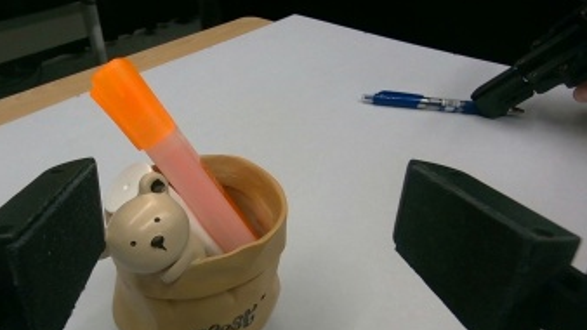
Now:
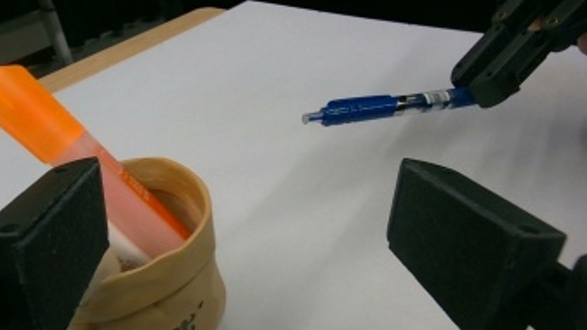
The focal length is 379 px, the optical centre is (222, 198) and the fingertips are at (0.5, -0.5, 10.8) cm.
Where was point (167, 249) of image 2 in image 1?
[244, 240]
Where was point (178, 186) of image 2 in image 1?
[249, 184]
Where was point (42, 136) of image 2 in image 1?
[143, 125]
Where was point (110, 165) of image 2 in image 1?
[196, 159]
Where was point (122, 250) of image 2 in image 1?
[201, 238]
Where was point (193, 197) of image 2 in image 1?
[264, 196]
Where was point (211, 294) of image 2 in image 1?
[271, 288]
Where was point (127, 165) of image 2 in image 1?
[205, 160]
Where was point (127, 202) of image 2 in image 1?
[207, 195]
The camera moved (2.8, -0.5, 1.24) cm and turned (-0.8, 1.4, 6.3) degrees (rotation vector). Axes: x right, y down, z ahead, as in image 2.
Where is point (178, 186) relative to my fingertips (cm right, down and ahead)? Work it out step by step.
Match in image 1: (249, 184)
Lens distortion: small
Corrected for the turn = (249, 184) rotated by (0.8, -1.4, -6.3) degrees = (238, 176)
Shift in x = 238 − 178 = 60 px
Pixels from centre = 238 − 222 = 16 px
Depth = (focal length × move right − pixels from centre × move ahead) / shift = (379 × 2.8 − 16 × 1.24) / 60 = (1061.2 − 19.84) / 60 = 1041.36 / 60 = 17.4 cm
Right of the camera = (x − centre x) × depth / focal length = (178 − 222) × 17.4 / 379 = -2.0 cm
Down from the camera = (y − centre y) × depth / focal length = (186 − 198) × 17.4 / 379 = -0.6 cm
Offset = (right, down, depth) − fingertips = (-2.0, -0.6, 17.4) − (0.5, -0.5, 10.8) = (-2.5, -0.1, 6.6) cm
Is that point where the fingertips would close? no
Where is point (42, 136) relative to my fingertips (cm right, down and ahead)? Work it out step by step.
Match in image 1: (143, 125)
Lens distortion: small
Corrected for the turn = (143, 125) rotated by (0.8, -1.4, -6.3) degrees = (125, 129)
Shift in x = 125 − 42 = 83 px
Pixels from centre = 125 − 222 = -97 px
Depth = (focal length × move right − pixels from centre × move ahead) / shift = (379 × 2.8 − (-97) × 1.24) / 83 = (1061.2 − (-120.28)) / 83 = 1181.48 / 83 = 14.2 cm
Right of the camera = (x − centre x) × depth / focal length = (42 − 222) × 14.2 / 379 = -6.7 cm
Down from the camera = (y − centre y) × depth / focal length = (136 − 198) × 14.2 / 379 = -2.3 cm
Offset = (right, down, depth) − fingertips = (-6.7, -2.3, 14.2) − (0.5, -0.5, 10.8) = (-7.2, -1.8, 3.4) cm
Is that point where the fingertips would close? no
